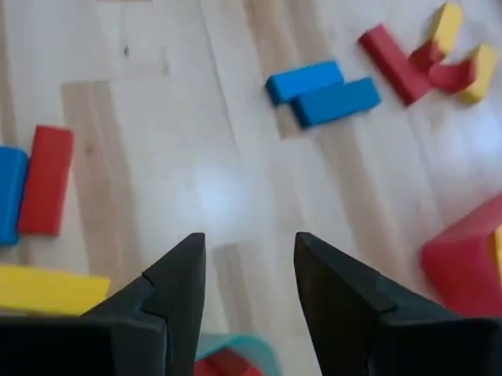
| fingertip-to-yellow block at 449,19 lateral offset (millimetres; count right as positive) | 257 |
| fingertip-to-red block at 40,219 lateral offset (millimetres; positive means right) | -127 |
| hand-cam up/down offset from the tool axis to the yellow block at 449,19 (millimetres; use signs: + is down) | -103 |
